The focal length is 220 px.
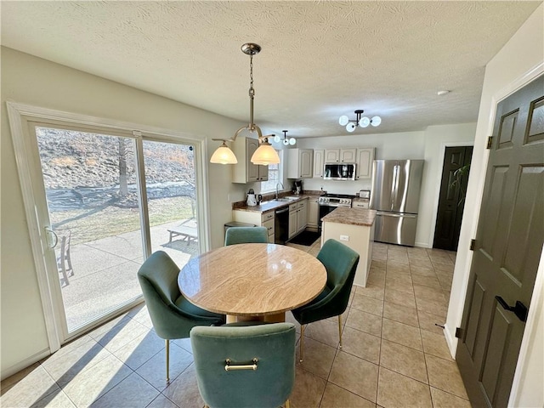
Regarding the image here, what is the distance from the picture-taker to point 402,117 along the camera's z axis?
3.46 m

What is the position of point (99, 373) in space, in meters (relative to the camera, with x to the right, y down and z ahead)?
(-1.35, 1.33, 1.68)

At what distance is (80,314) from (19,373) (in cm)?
52

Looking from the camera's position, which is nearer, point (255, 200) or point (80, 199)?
point (80, 199)

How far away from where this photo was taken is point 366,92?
235 centimetres

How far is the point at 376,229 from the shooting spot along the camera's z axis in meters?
4.67

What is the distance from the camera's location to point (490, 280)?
136 cm

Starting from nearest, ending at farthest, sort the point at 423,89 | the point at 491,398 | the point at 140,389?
1. the point at 491,398
2. the point at 140,389
3. the point at 423,89

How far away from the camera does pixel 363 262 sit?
2863 millimetres

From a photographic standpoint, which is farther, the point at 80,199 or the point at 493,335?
the point at 80,199

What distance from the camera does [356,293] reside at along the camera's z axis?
283 cm

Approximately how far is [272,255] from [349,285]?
0.72 meters

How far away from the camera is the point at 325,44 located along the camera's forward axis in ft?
4.76

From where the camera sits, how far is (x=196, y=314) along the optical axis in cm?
165

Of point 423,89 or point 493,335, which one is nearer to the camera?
point 493,335

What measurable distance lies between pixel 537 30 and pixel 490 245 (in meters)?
1.20

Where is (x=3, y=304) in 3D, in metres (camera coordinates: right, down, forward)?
(-2.00, 0.75, 1.60)

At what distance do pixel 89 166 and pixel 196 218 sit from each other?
1470 mm

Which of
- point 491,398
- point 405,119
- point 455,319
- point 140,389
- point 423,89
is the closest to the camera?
point 491,398

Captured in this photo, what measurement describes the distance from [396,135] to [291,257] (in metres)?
4.37

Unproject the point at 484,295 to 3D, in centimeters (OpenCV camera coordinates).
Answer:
(140, 60, 142)

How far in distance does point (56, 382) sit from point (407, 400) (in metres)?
2.55

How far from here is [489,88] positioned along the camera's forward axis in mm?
1645
